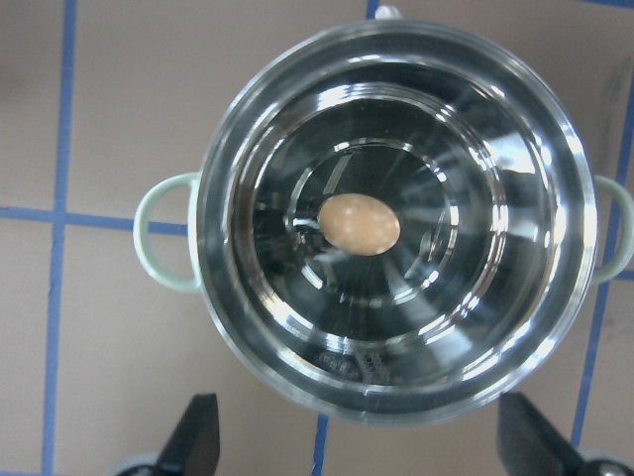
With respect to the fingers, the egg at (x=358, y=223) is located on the right.
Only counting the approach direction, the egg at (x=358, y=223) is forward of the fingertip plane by 0.17 m.
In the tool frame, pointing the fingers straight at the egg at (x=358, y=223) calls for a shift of 0.01 m right and 0.05 m up.
